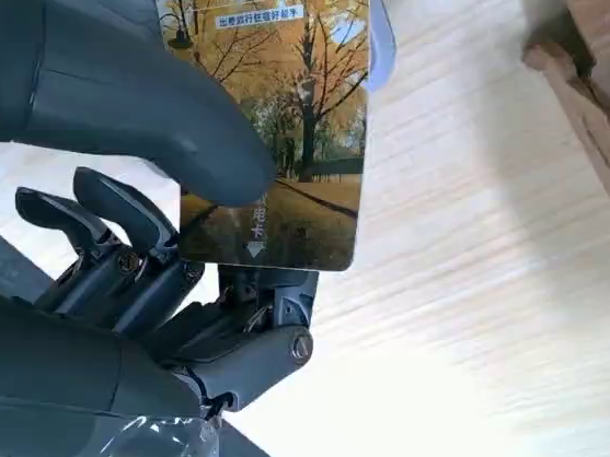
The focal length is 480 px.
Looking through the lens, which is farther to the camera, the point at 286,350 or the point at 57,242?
the point at 57,242

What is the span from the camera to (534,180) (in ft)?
0.646

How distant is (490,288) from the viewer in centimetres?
23.2

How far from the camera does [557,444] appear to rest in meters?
0.322

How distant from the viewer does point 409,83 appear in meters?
0.172

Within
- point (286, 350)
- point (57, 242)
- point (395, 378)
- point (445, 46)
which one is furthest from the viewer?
point (395, 378)

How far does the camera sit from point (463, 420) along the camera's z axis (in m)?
0.302

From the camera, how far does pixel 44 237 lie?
0.210 metres

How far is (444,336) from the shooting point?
253mm

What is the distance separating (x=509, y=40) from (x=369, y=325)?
14.5 cm

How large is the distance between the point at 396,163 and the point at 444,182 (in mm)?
22

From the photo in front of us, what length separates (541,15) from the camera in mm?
159

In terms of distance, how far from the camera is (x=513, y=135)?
0.605ft

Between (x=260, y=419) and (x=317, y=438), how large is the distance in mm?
43

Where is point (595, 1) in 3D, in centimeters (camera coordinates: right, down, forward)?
(8.0, -6.3, 13.8)

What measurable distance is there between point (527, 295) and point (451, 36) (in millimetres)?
135

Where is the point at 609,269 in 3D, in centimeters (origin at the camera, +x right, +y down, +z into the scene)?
(13.9, 1.9, 22.6)

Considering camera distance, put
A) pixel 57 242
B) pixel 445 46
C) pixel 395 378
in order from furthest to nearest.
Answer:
pixel 395 378, pixel 57 242, pixel 445 46

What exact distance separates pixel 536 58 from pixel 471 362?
0.552ft

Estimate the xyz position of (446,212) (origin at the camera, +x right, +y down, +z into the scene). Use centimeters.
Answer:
(5.9, -0.7, 20.6)

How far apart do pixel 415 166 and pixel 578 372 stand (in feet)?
0.563

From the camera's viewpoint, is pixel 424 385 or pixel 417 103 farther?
pixel 424 385
